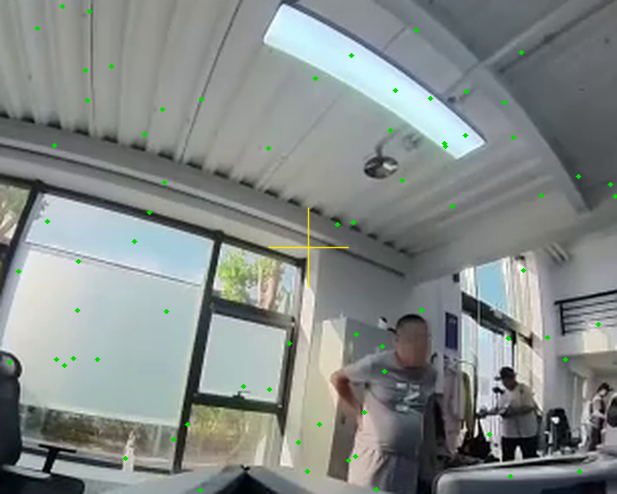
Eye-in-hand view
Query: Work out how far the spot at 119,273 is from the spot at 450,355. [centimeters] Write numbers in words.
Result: three hundred sixty-two centimetres
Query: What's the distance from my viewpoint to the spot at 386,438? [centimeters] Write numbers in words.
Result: one hundred thirty-nine centimetres
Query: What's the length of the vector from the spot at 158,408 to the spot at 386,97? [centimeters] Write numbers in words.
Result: two hundred forty-eight centimetres
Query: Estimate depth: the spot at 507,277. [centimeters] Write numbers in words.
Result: five hundred eighty-four centimetres
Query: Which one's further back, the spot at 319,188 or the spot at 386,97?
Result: the spot at 319,188
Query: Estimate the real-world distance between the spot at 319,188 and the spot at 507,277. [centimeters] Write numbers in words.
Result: five hundred sixteen centimetres
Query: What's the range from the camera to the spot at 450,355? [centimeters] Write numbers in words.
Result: three hundred forty centimetres
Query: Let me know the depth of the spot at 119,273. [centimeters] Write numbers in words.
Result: two hundred fourteen centimetres
